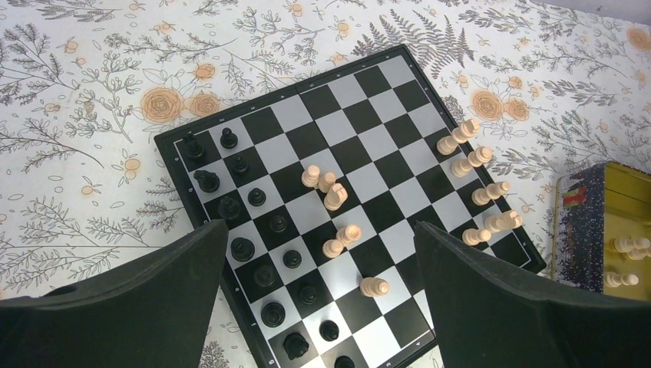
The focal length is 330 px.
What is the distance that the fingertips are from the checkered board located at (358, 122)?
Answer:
The checkered board located at (358, 122) lies roughly 20.6 cm from the fingertips.
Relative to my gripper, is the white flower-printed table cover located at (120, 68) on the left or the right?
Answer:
Relative to the gripper, the white flower-printed table cover located at (120, 68) is on the left.
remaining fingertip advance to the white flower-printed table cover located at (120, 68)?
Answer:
Ignoring sideways offset, the white flower-printed table cover located at (120, 68) is ahead of the fingertips along the gripper's axis by 21.7 cm.
